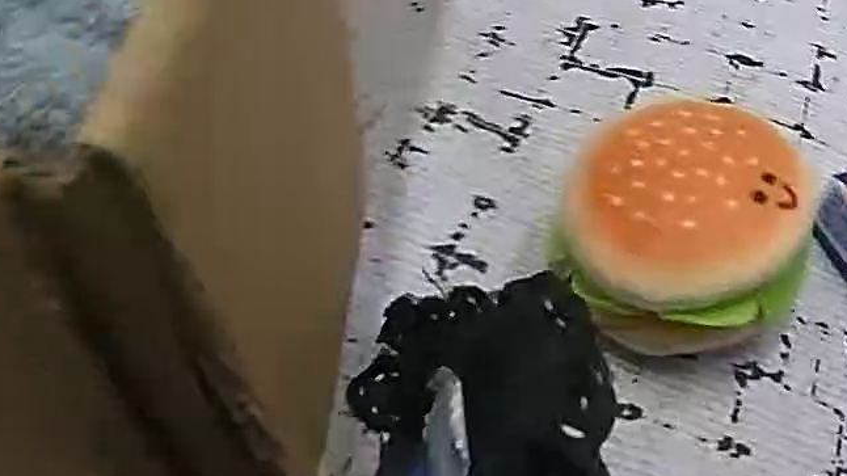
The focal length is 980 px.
> in the photo, does the cardboard box at (x=7, y=344) have to go down or up to get to the burger plush?
Up.
> Which way, left or right, should the cardboard box at (x=7, y=344) be dragged across the image to reach the burger plush?
Right.
> Would the gripper, opening to 2.9 cm, be too small for the burger plush? Write 1 for yes and 0 for no.
1
> If the gripper picked up the burger plush, would it bring it closer to the camera or farther from the camera to place it at the cardboard box at (x=7, y=344)?
Closer.
